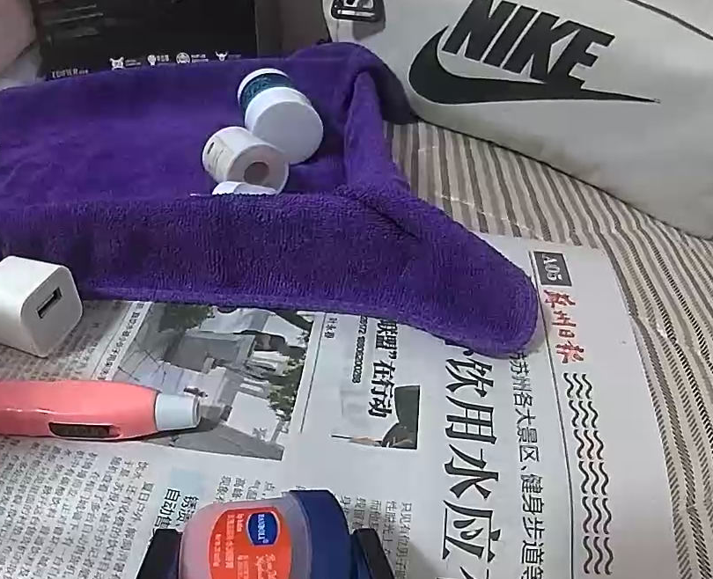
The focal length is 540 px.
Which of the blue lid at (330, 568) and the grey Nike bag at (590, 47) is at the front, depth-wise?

blue lid

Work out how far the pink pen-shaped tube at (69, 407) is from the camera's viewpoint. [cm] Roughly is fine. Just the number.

13

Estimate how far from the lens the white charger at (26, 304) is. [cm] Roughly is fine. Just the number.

15

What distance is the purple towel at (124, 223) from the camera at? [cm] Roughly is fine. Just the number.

17

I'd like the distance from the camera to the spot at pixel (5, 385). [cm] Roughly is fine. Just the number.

14

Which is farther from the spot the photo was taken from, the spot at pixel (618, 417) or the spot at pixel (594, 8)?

spot at pixel (594, 8)

